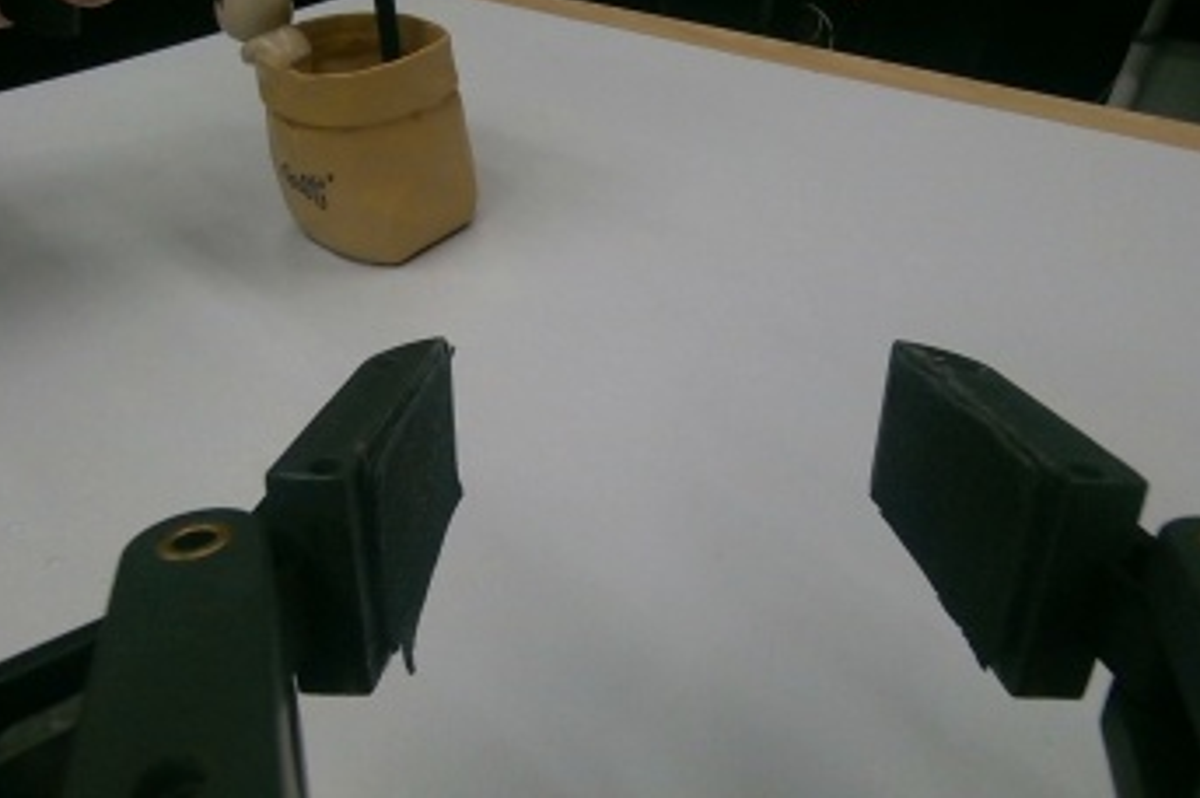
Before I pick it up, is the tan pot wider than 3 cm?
Yes.
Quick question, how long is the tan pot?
10.4 cm.
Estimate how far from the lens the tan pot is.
27.2 cm.
